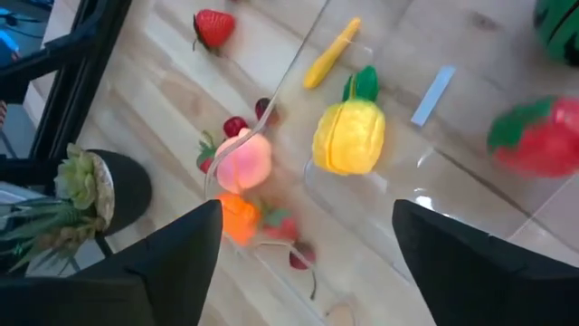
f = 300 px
I want to touch the red strawberry at (213,23). How should I move, in my own frame? A rough figure will do.
=> 8 cm to the left, 8 cm up and 22 cm forward.
I want to touch the green ball. How should I move, in my own frame? A rough figure will do.
=> 12 cm to the right, 7 cm up and 6 cm forward.
